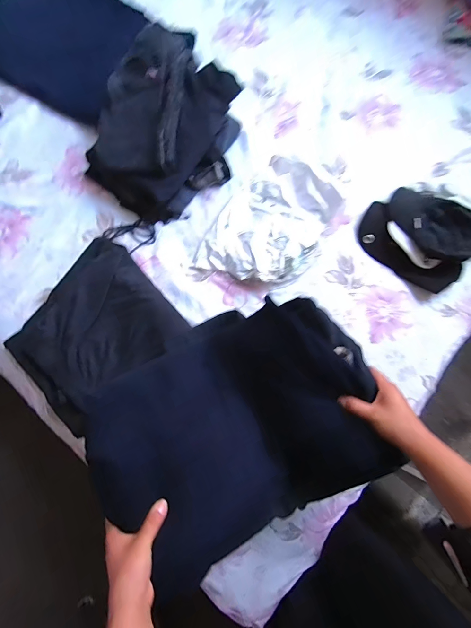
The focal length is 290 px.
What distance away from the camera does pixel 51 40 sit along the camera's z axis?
0.851 metres

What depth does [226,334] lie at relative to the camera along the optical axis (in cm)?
52.8

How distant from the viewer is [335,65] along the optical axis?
901 mm

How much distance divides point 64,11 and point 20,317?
3.012ft

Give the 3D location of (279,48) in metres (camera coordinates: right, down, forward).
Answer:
(0.134, -0.811, 0.892)

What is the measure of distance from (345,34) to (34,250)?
1.142 metres

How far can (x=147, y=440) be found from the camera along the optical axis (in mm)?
430

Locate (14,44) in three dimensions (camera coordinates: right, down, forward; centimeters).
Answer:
(-64.5, -78.9, 85.3)

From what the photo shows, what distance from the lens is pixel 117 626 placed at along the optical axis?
326 mm

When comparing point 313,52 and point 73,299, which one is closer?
point 73,299

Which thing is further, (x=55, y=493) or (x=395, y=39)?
(x=55, y=493)

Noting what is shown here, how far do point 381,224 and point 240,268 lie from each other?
14.78 inches

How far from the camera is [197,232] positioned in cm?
74.2

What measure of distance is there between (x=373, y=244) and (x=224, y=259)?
0.382m

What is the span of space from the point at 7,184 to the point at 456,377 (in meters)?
1.752

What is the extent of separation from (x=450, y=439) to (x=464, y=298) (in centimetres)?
77.3

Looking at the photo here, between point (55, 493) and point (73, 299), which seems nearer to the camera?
point (73, 299)

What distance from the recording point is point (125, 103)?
26.21 inches

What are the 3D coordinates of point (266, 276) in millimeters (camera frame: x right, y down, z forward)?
(72, -87, 676)

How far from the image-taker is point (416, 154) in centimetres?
88.0

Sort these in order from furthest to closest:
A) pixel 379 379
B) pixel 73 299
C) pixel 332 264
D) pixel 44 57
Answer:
pixel 44 57
pixel 332 264
pixel 73 299
pixel 379 379

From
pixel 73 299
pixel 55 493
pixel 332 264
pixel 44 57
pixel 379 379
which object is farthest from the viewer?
pixel 55 493

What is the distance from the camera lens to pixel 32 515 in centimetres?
137.3
